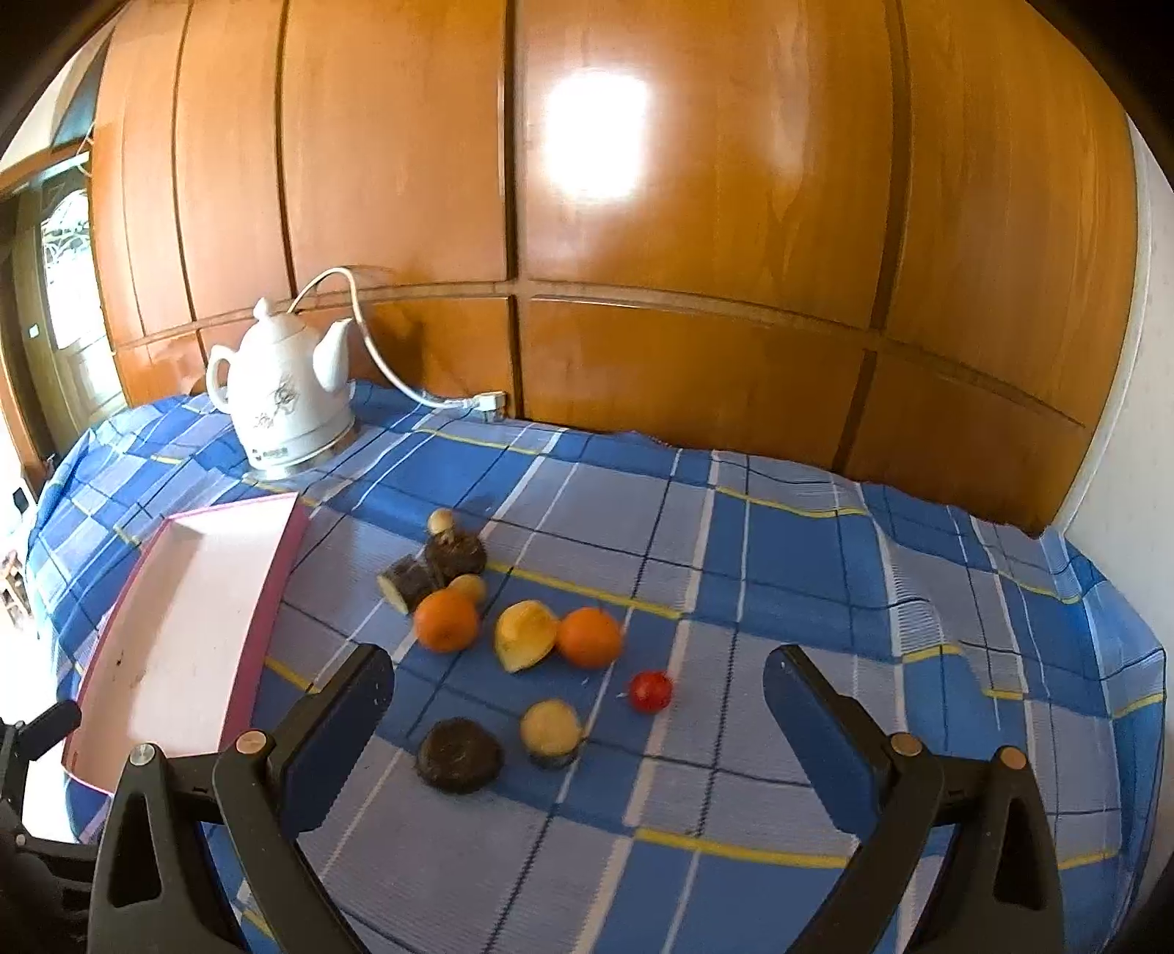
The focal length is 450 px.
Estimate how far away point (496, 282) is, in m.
0.457
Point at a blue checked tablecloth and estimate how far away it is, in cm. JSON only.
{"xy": [771, 602], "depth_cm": 30.7}
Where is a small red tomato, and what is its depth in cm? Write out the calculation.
Position in the image: (651, 690)
Edge pixels: (626, 692), (673, 692)
Span in the image = 673 - 626 = 47 px
Real span ≈ 2.7 cm
Depth = focal length × real span / span in the image = 450 × 2.7 / 47 = 25.9 cm
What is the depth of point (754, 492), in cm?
41.0
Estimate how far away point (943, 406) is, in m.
0.361
